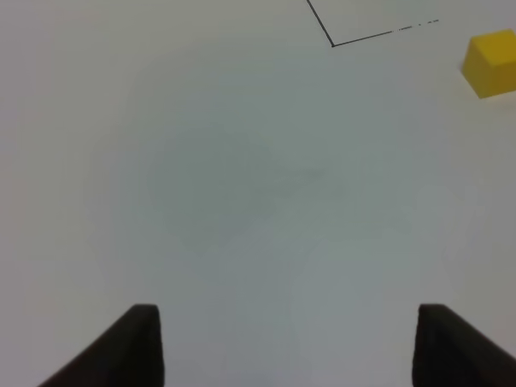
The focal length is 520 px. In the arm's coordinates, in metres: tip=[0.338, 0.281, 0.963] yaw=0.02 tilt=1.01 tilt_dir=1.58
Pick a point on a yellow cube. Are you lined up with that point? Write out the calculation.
Yellow cube: pixel (498, 60)
Spot straight below the gripper: below the image
Gap right in the image ≈ 0.196 m
Gap up in the image ≈ 0.313 m
Image right, in the arm's axes = (cos(yaw), sin(yaw)) = (cos(0.02), sin(0.02)) = (1.000, 0.020)
Image up, in the arm's axes = (-sin(yaw), cos(yaw)) = (-0.020, 1.000)
Move = gap right × image right + gap up × image up = 0.196 × (1.000, 0.020) + 0.313 × (-0.020, 1.000) = (0.190, 0.317) m
New position = tip + move = (0.338, 0.281) + (0.190, 0.317) = (0.528, 0.598) m
Distance to move = √(0.190² + 0.317²) = 0.370 m
Lined up (within 0.02 m)? 0.370 ≥ 0.02, so no
